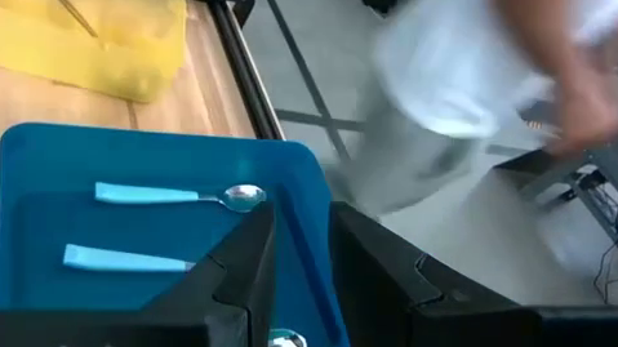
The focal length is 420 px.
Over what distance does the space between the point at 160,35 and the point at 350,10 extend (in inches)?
113.82

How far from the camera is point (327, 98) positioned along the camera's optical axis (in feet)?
7.29

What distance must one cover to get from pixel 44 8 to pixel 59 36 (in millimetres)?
106

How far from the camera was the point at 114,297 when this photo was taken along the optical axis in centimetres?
29.3

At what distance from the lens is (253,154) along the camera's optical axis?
0.38 metres

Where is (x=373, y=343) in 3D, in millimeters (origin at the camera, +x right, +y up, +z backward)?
(12, -31, -81)

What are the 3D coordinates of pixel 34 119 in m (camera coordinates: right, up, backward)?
(-0.234, 0.046, -0.335)

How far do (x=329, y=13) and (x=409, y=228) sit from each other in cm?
169.0

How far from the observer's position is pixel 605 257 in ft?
8.85

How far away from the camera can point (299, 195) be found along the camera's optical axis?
1.343ft

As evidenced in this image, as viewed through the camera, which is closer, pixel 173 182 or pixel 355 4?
pixel 173 182

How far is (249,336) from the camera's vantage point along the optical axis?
0.06 m

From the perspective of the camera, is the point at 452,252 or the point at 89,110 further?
the point at 452,252

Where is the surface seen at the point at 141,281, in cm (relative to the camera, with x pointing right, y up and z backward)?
(-12.6, -8.1, -30.9)

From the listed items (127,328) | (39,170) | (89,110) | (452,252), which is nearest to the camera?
(127,328)

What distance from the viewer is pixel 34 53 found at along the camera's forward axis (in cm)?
34.0

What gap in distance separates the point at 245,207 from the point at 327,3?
9.517ft

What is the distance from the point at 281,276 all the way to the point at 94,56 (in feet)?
0.85

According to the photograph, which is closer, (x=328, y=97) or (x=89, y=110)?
(x=89, y=110)

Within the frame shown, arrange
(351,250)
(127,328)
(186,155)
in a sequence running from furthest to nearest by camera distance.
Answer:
(186,155) > (351,250) > (127,328)

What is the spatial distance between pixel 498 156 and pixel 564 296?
0.96 metres

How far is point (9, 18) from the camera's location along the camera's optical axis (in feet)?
1.03

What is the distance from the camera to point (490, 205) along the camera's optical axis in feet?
8.10
